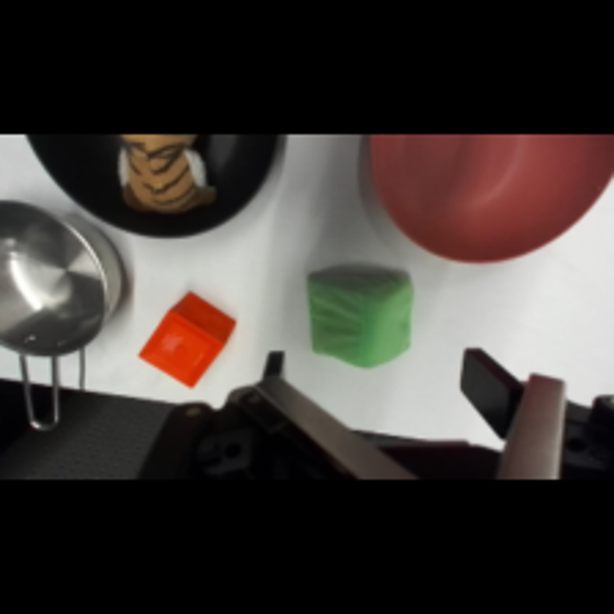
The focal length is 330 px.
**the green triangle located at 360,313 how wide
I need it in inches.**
4 inches

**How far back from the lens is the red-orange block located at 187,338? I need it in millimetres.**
289 millimetres

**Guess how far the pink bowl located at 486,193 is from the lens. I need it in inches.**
11 inches

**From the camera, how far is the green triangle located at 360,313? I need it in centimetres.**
29 centimetres

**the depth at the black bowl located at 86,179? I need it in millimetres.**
249 millimetres

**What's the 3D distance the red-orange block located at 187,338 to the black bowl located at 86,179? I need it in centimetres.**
14 centimetres

